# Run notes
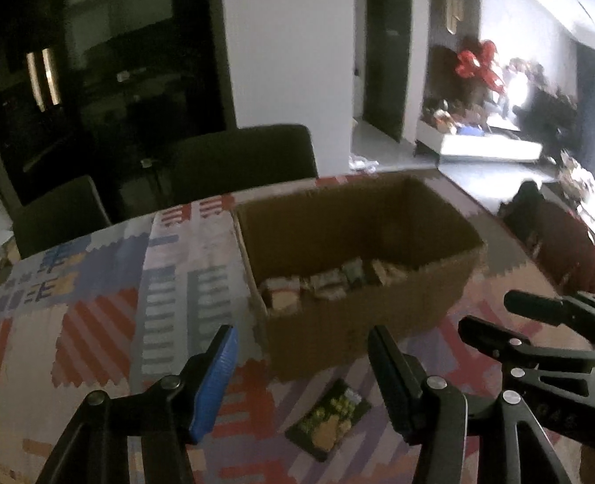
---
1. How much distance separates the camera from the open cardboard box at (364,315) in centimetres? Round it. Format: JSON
{"value_cm": 22}
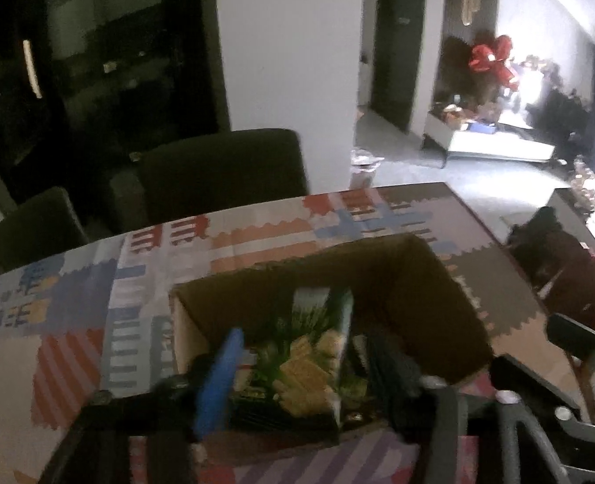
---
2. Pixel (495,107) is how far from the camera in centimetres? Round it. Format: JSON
{"value_cm": 176}
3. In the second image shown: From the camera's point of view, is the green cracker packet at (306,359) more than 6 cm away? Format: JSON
{"value": true}
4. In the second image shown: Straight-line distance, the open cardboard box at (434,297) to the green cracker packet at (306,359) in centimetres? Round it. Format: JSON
{"value_cm": 18}
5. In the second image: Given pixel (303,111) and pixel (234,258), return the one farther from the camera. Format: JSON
{"value": "pixel (303,111)"}
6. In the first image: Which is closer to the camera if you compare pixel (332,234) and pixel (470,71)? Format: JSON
{"value": "pixel (332,234)"}
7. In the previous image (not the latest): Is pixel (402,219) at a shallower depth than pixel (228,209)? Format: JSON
{"value": true}
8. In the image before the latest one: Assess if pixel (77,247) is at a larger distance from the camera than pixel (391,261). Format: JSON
{"value": true}
